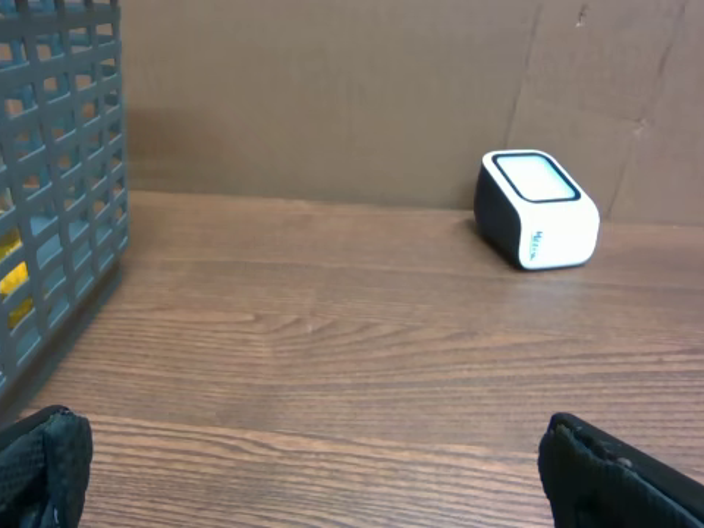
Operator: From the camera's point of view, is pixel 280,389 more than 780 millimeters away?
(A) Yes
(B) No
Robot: (B)
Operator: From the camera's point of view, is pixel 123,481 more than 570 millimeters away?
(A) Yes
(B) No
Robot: (B)
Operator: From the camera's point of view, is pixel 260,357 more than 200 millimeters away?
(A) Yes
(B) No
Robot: (A)
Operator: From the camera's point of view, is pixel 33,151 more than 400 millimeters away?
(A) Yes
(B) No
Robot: (B)
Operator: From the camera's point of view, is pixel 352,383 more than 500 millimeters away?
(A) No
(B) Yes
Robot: (A)
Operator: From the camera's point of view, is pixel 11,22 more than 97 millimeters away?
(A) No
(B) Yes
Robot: (B)
